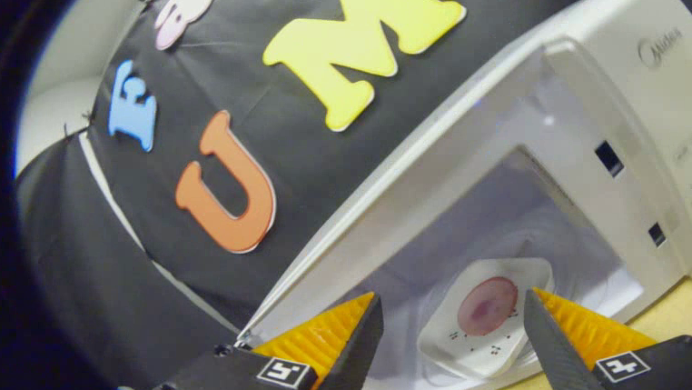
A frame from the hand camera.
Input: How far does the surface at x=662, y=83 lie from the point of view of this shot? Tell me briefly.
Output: The surface at x=662, y=83 sits about 5.2 cm away.
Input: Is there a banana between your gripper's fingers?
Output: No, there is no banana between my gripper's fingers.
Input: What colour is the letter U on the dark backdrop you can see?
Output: The letter U is orange.
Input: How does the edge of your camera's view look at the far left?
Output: Dark and vignetted
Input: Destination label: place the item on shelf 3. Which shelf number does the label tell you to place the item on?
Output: Shelf 3
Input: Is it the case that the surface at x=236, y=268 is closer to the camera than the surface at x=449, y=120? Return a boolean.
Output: False
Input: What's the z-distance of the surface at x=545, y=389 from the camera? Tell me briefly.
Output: Roughly 16.1 cm from the viewpoint.
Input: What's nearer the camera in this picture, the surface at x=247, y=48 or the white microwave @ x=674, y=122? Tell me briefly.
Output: The nearer one is the white microwave @ x=674, y=122.
